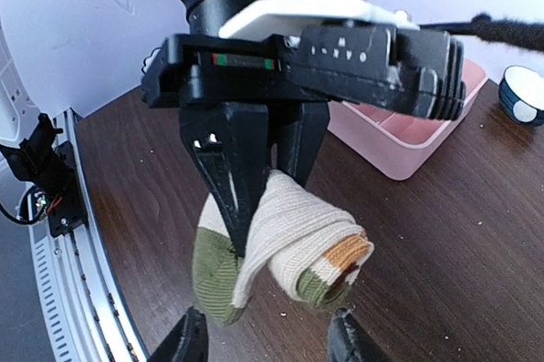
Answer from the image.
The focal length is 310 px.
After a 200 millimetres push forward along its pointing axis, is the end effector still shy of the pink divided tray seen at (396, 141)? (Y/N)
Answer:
Y.
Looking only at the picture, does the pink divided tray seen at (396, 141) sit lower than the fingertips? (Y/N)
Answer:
N.
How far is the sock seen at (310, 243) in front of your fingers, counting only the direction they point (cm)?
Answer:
2.7 centimetres.
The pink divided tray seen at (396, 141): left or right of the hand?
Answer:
Right.
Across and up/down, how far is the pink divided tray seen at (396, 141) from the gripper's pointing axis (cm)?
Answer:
Right by 14.5 centimetres and down by 2.4 centimetres.
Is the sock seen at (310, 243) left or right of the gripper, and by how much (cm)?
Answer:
Right by 1.6 centimetres.
